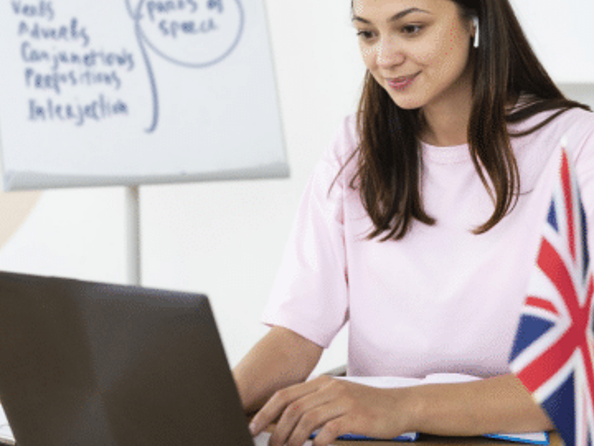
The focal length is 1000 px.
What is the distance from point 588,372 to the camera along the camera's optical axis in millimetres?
707

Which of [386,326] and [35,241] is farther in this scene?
[35,241]

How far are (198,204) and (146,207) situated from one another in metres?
0.18

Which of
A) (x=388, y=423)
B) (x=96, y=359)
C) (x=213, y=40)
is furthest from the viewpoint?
(x=213, y=40)

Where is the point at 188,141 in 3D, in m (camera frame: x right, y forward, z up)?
(-0.26, 2.47, 0.20)

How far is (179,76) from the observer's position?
8.12 feet

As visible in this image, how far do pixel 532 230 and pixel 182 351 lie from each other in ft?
2.35

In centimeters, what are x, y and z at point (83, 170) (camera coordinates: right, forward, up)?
(-51, 245, 13)

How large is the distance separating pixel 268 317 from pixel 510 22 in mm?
532

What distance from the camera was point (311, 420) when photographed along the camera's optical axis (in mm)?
962

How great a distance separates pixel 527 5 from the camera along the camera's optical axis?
10.0 ft

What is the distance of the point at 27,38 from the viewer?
96.4 inches

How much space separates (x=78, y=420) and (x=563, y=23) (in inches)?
98.6

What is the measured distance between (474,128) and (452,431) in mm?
516

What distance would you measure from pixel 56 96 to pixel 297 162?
989 millimetres

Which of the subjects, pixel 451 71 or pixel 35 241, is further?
pixel 35 241

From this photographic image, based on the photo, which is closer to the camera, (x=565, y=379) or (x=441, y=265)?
(x=565, y=379)

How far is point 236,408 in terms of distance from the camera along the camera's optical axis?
756 mm

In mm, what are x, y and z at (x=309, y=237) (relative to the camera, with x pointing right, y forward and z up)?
(18, 1458, -20)

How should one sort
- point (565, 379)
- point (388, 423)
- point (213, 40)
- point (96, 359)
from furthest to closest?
point (213, 40) > point (388, 423) > point (96, 359) > point (565, 379)

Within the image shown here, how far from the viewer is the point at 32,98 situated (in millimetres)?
2440

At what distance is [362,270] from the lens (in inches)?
56.5

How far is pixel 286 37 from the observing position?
320 centimetres
